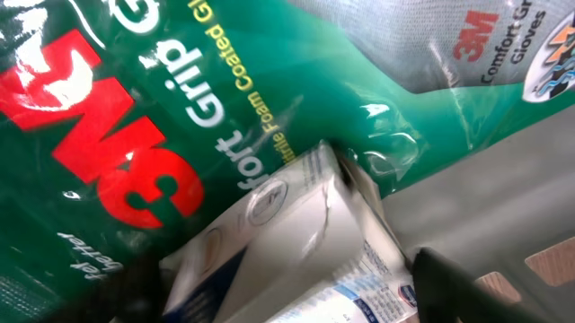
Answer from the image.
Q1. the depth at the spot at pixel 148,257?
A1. The camera is 0.083m from the spot at pixel 148,257.

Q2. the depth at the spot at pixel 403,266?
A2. The camera is 0.082m from the spot at pixel 403,266.

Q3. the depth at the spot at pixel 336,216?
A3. The camera is 0.070m from the spot at pixel 336,216.

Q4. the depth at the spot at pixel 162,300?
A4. The camera is 0.087m from the spot at pixel 162,300.

